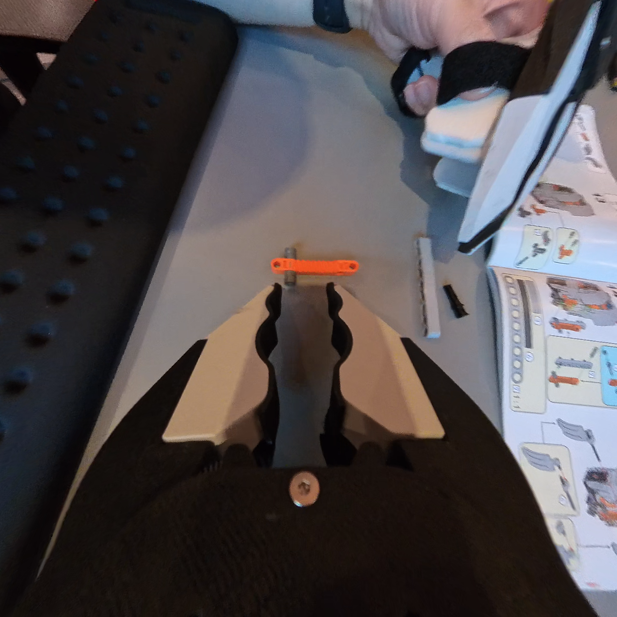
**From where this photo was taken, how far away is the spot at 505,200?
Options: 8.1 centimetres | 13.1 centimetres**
13.1 centimetres

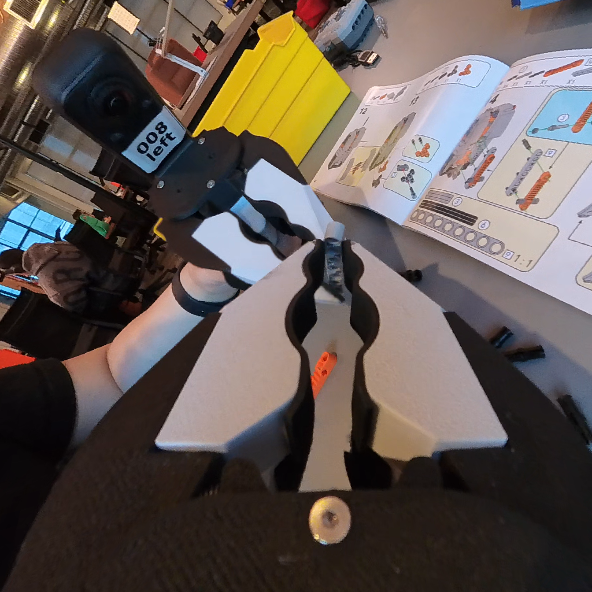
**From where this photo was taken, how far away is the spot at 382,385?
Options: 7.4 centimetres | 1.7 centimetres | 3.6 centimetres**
7.4 centimetres

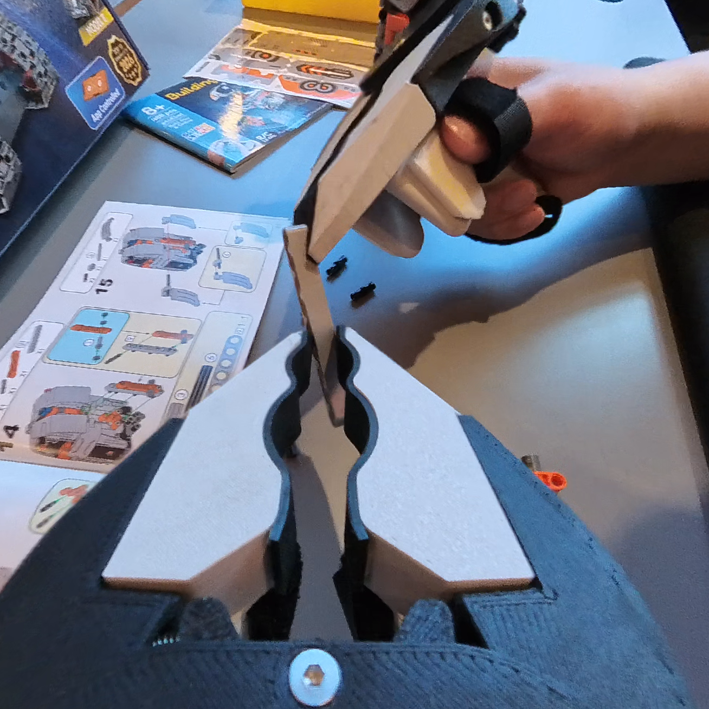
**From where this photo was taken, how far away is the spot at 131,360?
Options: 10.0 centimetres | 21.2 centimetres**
21.2 centimetres

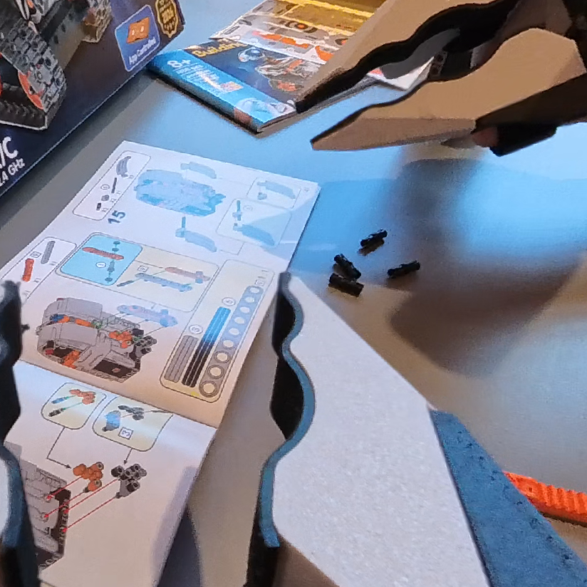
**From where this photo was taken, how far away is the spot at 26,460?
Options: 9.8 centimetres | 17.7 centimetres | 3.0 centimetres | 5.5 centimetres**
17.7 centimetres

